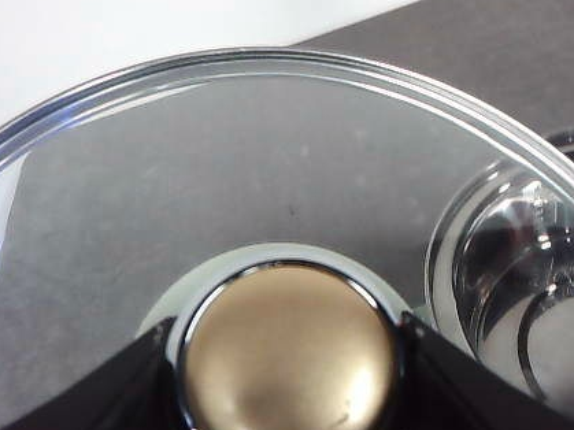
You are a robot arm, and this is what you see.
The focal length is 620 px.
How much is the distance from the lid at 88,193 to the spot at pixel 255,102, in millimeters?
Around 233 mm
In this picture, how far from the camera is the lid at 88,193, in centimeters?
Around 75.5 cm
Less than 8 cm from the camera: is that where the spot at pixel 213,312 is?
Nope
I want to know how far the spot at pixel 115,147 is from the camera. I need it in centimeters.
Around 80.0 cm
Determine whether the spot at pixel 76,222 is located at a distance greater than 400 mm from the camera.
Yep
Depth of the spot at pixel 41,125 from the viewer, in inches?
Around 6.2 in
